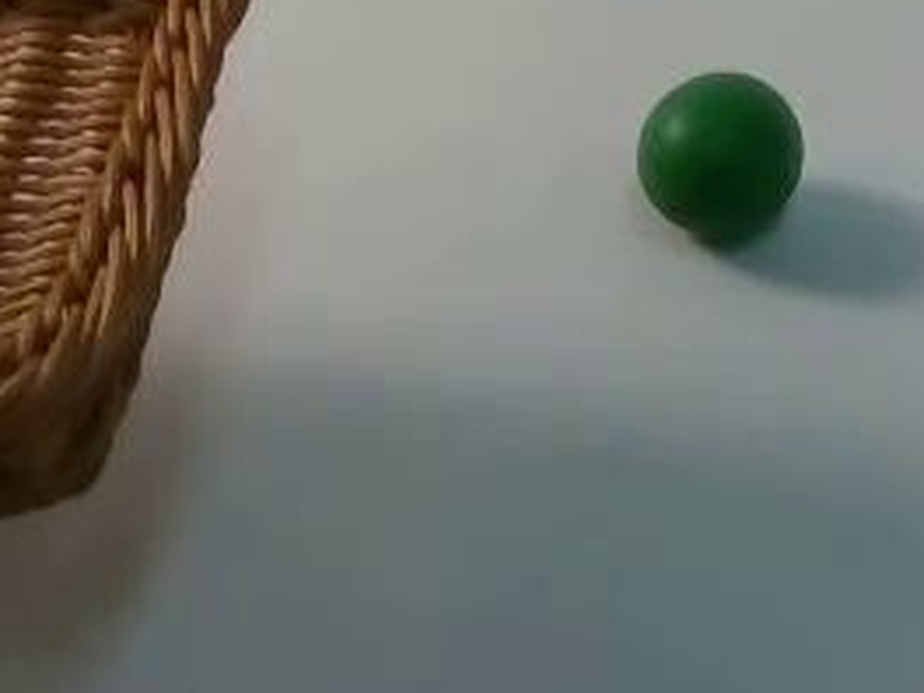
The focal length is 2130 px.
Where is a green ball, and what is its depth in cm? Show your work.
Pixel: (719, 148)
Edges: (677, 221), (768, 84)
Size in the image = √((768 - 677)² + (221 - 84)²) = 164 px
True size ≈ 4.2 cm
Distance = focal length · true size / size in the image = 2130 · 4.2 / 164 = 54.5 cm
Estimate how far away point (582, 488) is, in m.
0.516
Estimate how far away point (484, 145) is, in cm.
60.4
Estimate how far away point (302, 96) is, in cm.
62.3
